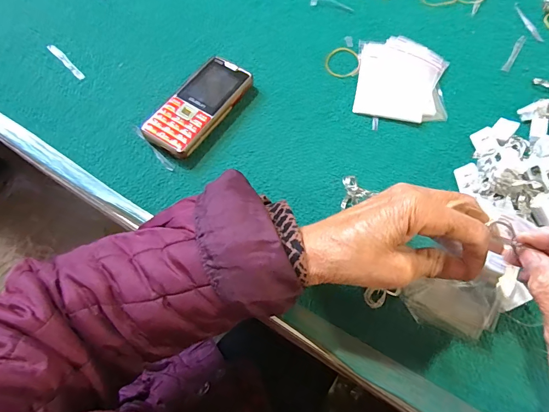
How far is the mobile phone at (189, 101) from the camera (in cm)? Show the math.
Edges: (158, 147), (238, 67)
True size parallel to the image plane ≈ 12.3 cm
Size in pixels = √((238 − 158)² + (147 − 67)²) = 113 px
Focal length ≈ 360 px
Depth = focal length × true size ÷ size in pixels = 360 × 12.3 ÷ 113 = 39.2 cm
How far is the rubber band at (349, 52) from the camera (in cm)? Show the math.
Edges: (324, 63), (360, 63)
True size parallel to the image plane ≈ 4.2 cm
Size in pixels = 360 − 324 = 36 px
Depth = focal length × true size ÷ size in pixels = 360 × 4.2 ÷ 36 = 42.0 cm
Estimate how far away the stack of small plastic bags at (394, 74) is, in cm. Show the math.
Edges: (358, 68), (447, 67)
True size parallel to the image plane ≈ 10.2 cm
Size in pixels = √((447 − 358)² + (68 − 67)²) = 89 px
Depth = focal length × true size ÷ size in pixels = 360 × 10.2 ÷ 89 = 41.3 cm
